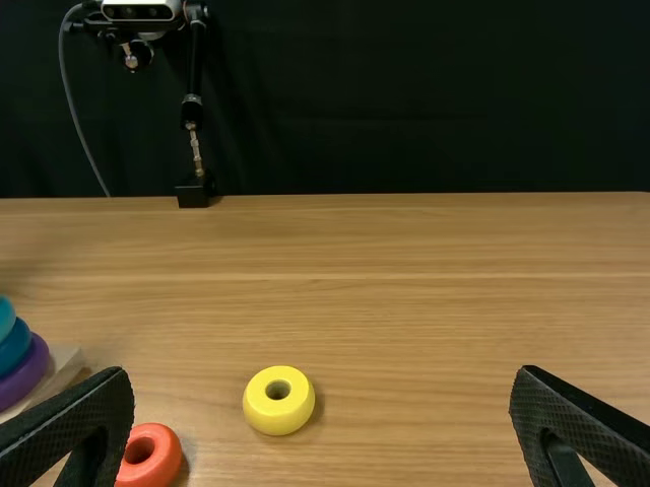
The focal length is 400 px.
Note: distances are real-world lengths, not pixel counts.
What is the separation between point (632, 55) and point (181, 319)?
74.6 centimetres

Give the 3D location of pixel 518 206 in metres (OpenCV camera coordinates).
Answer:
(0.286, -0.056, 0.562)

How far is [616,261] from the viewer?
431mm

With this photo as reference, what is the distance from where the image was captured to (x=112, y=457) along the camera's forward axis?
8.7 centimetres

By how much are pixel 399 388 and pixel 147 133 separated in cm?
63.9

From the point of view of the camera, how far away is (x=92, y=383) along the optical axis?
8.2 cm

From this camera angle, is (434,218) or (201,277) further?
(434,218)

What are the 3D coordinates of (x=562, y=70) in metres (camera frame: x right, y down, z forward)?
(0.385, -0.277, 0.616)

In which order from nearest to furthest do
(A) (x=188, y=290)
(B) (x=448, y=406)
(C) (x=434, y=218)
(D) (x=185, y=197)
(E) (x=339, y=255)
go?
(B) (x=448, y=406) < (A) (x=188, y=290) < (E) (x=339, y=255) < (C) (x=434, y=218) < (D) (x=185, y=197)

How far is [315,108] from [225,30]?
0.618 feet

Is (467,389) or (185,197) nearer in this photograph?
(467,389)

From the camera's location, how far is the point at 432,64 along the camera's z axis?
2.065 feet

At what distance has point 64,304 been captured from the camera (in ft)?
1.298

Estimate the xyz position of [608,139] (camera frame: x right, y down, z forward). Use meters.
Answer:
(0.491, -0.180, 0.660)

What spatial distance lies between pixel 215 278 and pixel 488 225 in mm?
349

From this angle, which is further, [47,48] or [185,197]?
[47,48]

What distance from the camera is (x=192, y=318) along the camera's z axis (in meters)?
0.370

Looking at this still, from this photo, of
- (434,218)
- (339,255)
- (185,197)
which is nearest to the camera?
(339,255)

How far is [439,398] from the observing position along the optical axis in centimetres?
28.2

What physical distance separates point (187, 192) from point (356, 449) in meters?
0.457

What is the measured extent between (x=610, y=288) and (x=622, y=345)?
3.46 inches

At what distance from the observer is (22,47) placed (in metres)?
0.663

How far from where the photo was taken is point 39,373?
0.276 m
